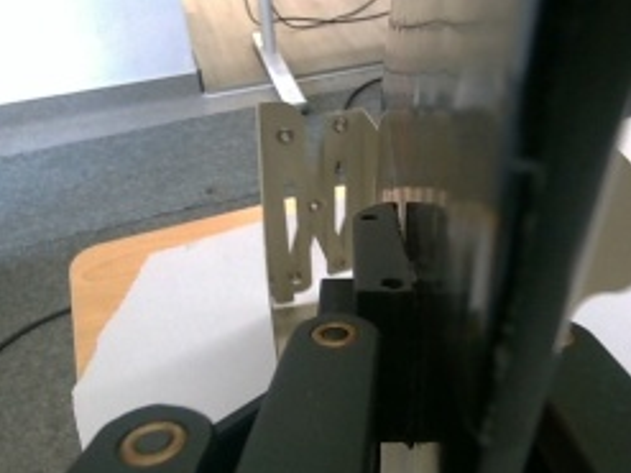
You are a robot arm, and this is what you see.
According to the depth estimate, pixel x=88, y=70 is 1757 mm from the camera.
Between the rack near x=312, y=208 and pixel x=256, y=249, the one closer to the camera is the rack near x=312, y=208.
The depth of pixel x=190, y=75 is 1857 mm.
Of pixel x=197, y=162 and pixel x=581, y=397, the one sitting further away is pixel x=197, y=162.
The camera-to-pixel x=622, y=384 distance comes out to 64 mm.
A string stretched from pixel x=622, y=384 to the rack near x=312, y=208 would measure 293 mm.
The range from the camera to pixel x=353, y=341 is 77 mm.
